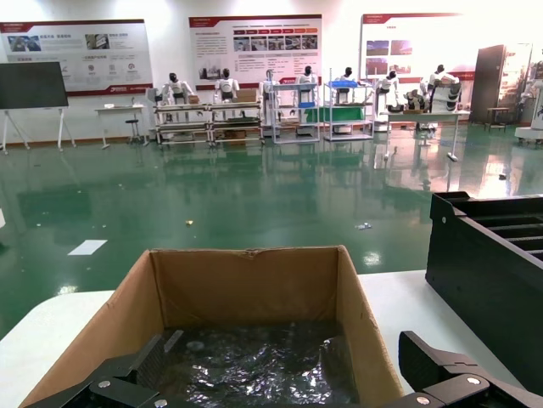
[request] From the camera, how far is pixel (146,309)?
A. 1.55 m B. 0.20 m C. 0.78 m D. 0.39 m
[reply] D. 0.39 m
[request] How far from the camera would you say pixel (215,218) is?
A. 3.23 m B. 1.49 m C. 6.99 m D. 0.69 m
[reply] A. 3.23 m
[request] Where along the depth axis is pixel (358,38), counting from the camera?
A. 3.07 m B. 6.45 m C. 13.56 m D. 28.50 m
[reply] B. 6.45 m
[request] How do pixel (41,50) and pixel (259,206) compare, which is closer to the camera?
A. pixel (41,50) B. pixel (259,206)
[reply] B. pixel (259,206)
[request] Distance from camera to pixel (69,283): does it exceed 4 m?
A. Yes B. No
[reply] B. No
[request] Pixel (70,269) and pixel (358,38): distance?
A. 6.32 m B. 12.95 m
[reply] A. 6.32 m
